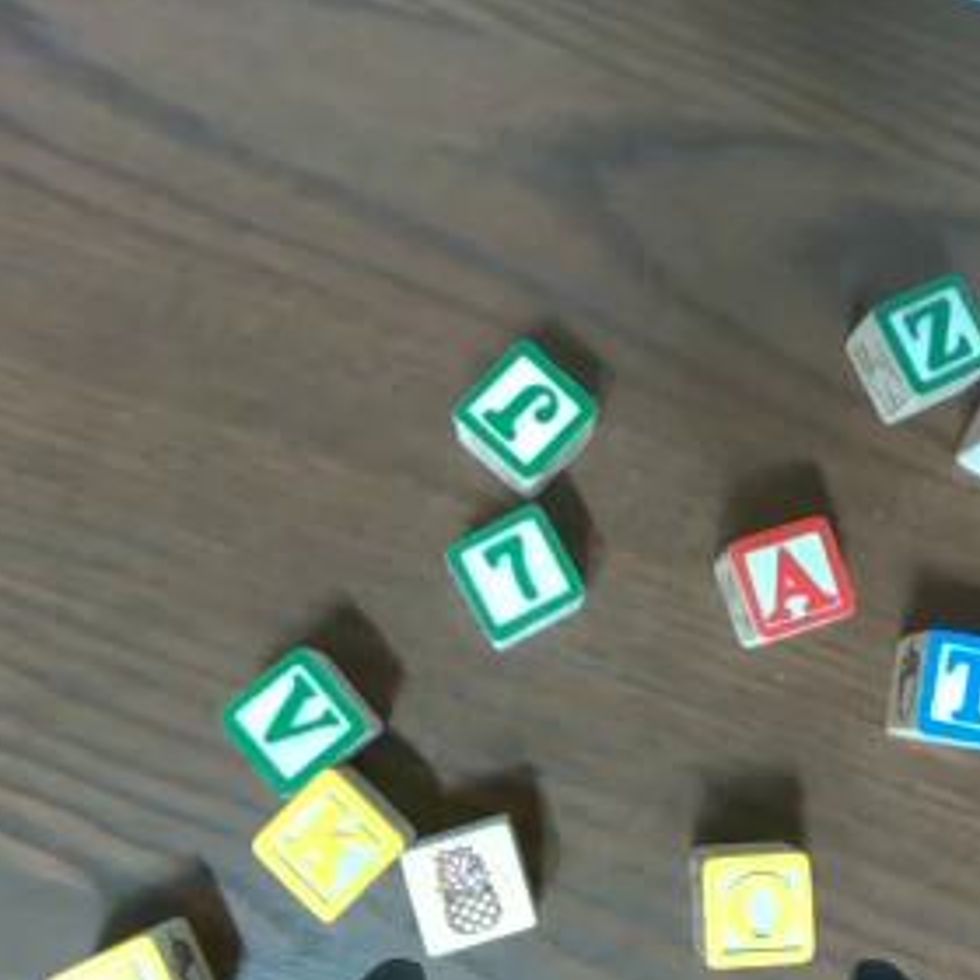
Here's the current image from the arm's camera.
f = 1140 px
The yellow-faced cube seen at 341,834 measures 3 cm across.
